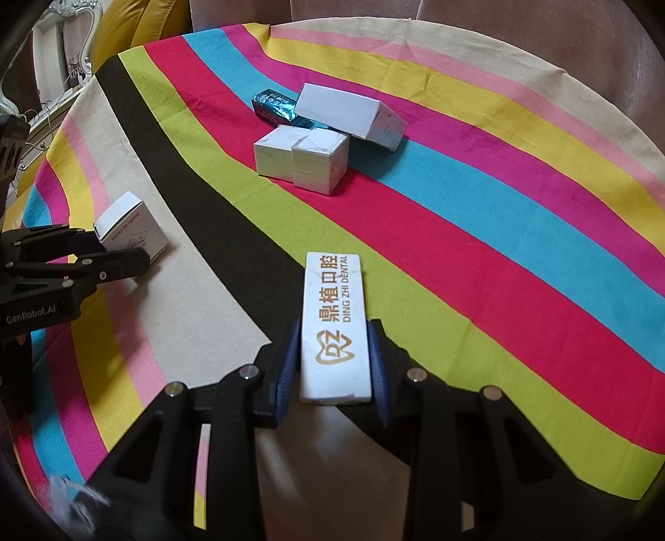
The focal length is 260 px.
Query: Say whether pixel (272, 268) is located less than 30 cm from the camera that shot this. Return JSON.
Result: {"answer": true}
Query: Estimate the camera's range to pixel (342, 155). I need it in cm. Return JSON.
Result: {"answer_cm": 20.1}
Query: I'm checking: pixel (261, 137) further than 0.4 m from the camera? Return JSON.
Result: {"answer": false}
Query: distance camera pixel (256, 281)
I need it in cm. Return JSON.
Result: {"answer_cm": 14.5}
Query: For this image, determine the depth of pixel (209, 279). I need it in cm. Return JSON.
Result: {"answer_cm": 14.4}
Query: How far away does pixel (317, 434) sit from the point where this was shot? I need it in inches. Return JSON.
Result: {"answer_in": 3.7}
